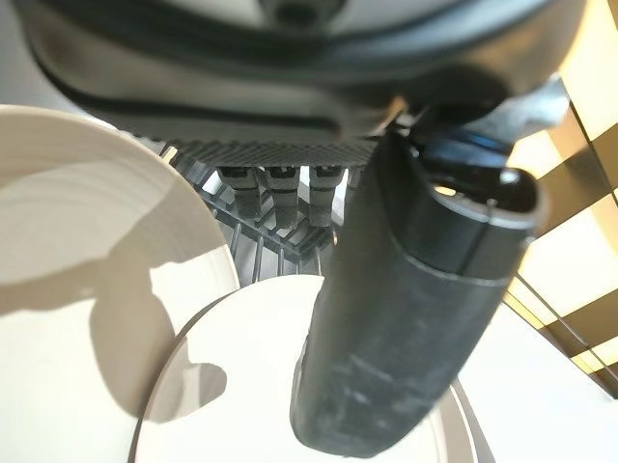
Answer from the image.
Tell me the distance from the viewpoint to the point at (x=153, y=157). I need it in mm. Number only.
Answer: 176
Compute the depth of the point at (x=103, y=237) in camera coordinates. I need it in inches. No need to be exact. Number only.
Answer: 7
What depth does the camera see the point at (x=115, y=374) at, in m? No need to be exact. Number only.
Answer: 0.16
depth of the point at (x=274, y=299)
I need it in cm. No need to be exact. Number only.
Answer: 23
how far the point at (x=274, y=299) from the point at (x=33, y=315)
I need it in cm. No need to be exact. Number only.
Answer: 14
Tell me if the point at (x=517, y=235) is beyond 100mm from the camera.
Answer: no
